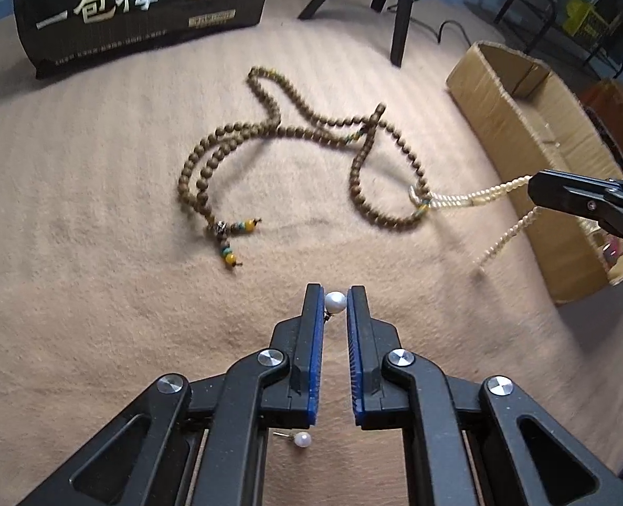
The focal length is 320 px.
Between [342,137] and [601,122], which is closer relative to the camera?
[342,137]

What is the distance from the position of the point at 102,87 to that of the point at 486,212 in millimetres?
337

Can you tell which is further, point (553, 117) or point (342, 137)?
point (553, 117)

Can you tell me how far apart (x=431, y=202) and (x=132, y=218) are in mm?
205

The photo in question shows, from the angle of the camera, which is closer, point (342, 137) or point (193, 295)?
point (193, 295)

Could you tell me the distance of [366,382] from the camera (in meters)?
0.079

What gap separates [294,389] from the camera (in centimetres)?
7.8

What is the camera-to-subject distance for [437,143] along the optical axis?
0.255 meters

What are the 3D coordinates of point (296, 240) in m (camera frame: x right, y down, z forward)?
(-0.009, -0.008, 0.193)

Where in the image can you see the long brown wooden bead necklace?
[290, 128]

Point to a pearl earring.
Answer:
(335,303)

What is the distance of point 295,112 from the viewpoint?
0.231m

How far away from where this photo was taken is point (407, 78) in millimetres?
289

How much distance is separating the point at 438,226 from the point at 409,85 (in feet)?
0.534

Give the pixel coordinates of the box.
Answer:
(537, 165)

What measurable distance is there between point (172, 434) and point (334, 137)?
0.212 m

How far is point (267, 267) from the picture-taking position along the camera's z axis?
18.3 centimetres

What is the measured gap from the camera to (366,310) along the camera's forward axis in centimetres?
10.7

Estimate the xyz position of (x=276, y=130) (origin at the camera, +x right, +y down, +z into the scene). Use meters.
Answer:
(-0.026, -0.086, 0.218)

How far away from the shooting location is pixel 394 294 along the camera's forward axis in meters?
0.194
